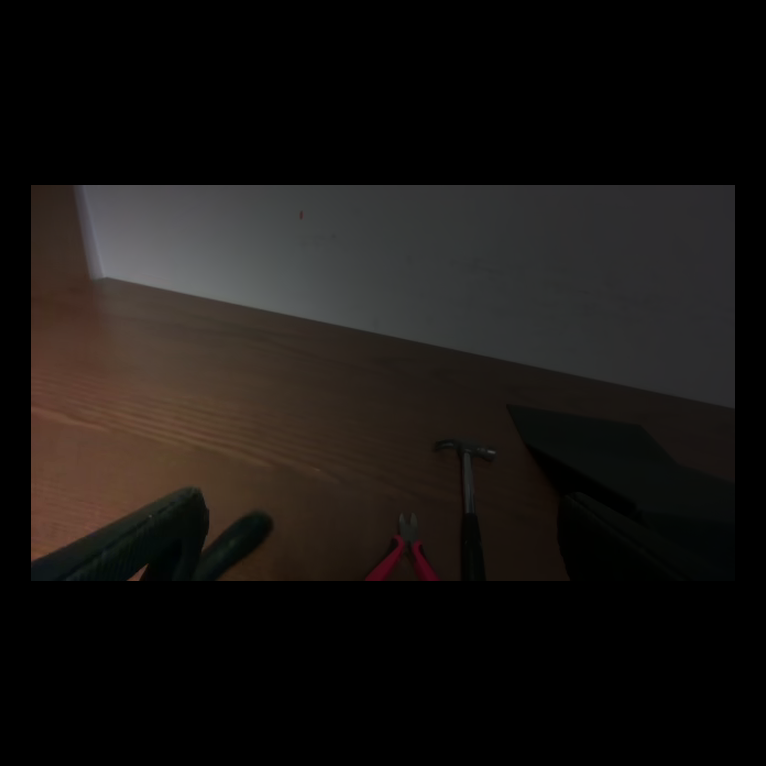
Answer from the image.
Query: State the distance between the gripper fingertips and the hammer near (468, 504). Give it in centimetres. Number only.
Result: 24.9
